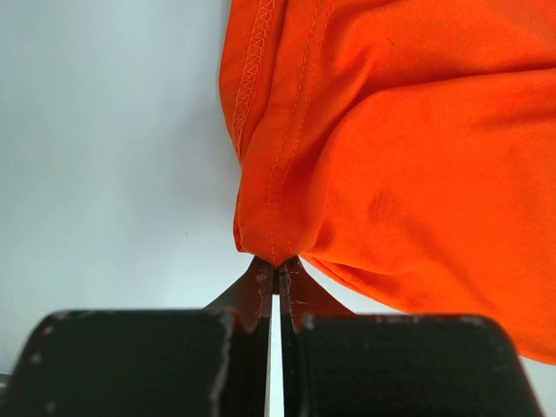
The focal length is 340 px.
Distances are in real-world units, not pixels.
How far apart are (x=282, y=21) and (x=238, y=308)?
11.9 cm

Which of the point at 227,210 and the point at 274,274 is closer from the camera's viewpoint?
the point at 274,274

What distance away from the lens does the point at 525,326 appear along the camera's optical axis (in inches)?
8.24

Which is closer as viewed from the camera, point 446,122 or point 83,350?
point 83,350

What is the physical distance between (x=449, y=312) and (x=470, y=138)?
0.340 ft

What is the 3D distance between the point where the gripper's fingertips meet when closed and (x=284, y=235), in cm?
0.8

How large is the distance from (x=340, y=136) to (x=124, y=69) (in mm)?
101

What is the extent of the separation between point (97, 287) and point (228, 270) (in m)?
0.07

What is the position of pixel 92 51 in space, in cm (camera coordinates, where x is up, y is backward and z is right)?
(6.9, -14.6, -8.2)

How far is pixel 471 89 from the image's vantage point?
15.4 centimetres

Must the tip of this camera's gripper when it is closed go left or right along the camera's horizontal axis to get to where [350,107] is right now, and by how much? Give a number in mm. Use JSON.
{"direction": "right", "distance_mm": 34}

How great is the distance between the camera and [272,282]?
0.331 feet

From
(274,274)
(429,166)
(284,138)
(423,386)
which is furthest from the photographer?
(429,166)

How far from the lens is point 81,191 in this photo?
16.8 cm

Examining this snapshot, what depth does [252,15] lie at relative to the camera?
5.43 inches

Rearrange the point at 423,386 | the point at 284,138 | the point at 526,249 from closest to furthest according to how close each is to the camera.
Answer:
the point at 423,386
the point at 284,138
the point at 526,249

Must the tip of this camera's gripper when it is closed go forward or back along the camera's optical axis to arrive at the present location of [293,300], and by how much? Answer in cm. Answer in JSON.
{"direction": "back", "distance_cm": 6.3}

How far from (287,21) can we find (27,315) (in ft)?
0.69

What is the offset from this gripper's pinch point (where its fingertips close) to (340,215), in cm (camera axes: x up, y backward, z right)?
(1.5, -1.9, 3.2)

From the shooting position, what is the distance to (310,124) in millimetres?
153

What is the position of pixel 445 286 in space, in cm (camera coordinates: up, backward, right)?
(-4.3, -19.5, 9.5)

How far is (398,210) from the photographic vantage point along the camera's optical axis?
17.5 centimetres

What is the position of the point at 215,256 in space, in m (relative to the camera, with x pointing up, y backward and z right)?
(-0.025, -0.185, -0.036)

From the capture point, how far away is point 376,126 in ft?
0.52

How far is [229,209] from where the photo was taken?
175 mm

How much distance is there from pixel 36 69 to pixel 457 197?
0.21 m
